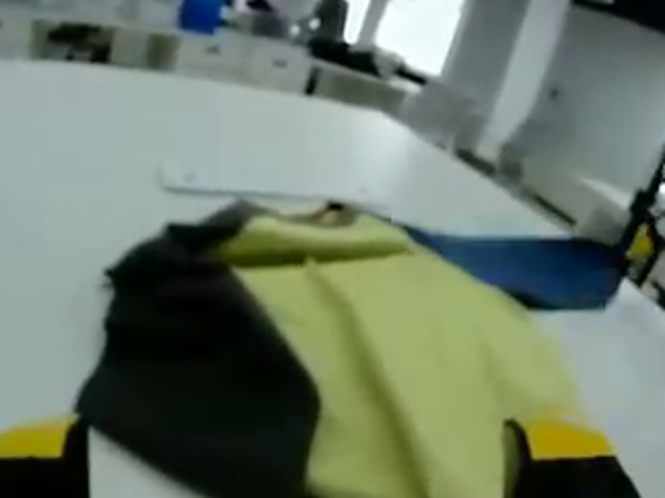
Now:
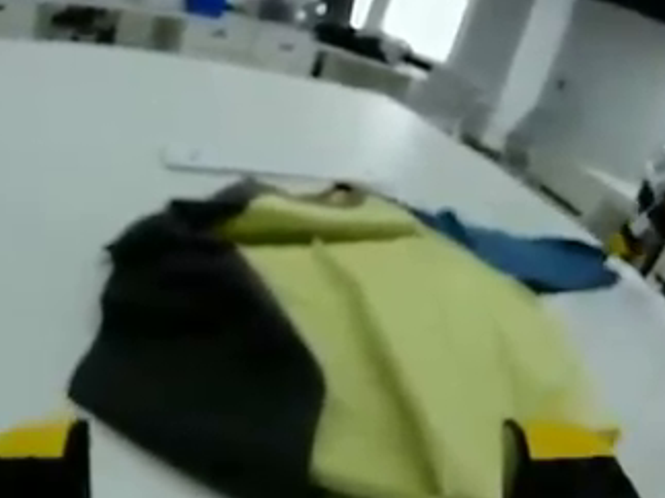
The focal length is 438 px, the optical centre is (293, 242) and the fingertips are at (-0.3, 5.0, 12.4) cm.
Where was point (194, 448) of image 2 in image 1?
[192, 462]
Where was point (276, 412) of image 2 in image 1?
[272, 428]
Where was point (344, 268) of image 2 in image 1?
[337, 288]
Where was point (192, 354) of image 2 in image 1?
[191, 375]
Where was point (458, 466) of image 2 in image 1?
[446, 476]
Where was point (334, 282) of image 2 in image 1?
[327, 302]
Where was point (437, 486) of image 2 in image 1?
[426, 496]
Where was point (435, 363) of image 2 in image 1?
[426, 378]
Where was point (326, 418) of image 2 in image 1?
[321, 433]
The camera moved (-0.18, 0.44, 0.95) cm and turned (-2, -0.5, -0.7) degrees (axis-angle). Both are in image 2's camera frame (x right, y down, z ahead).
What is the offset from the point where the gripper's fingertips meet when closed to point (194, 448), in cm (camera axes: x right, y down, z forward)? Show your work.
In image 1: (192, 462)
Lens distortion: too large to triangulate
Estimated depth ~ 16.0 cm
Right of the camera ~ -4.0 cm
Down from the camera ~ 8.4 cm
Offset = (right, down, depth) - fingertips = (-4.0, 8.4, 16.0) - (-0.3, 5.0, 12.4) = (-3.7, 3.4, 3.6) cm
Between the fingers? no
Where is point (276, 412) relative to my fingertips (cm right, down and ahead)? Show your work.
In image 1: (272, 428)
Lens distortion: small
Corrected for the turn = (272, 428) rotated by (2, 0.5, 0.7) degrees = (274, 410)
Shift in x = 274 - 276 = -2 px, too small to triangulate
Estimated depth ~ 17.6 cm
Right of the camera ~ -0.7 cm
Down from the camera ~ 7.2 cm
Offset = (right, down, depth) - fingertips = (-0.7, 7.2, 17.6) - (-0.3, 5.0, 12.4) = (-0.4, 2.2, 5.2) cm
Between the fingers? no
